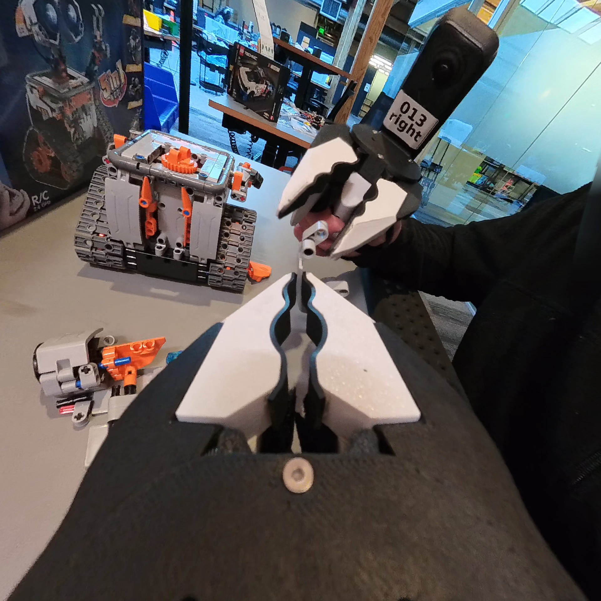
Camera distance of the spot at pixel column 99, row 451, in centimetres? 5.7 centimetres.
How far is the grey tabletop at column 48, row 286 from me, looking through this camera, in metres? 0.223 metres.
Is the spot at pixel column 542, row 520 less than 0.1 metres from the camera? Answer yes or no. No.
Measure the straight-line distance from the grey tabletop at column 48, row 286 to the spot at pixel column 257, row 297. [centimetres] 23.4 centimetres.
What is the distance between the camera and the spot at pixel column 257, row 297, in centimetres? 10.9 centimetres.
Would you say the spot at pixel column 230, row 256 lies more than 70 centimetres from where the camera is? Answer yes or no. No.
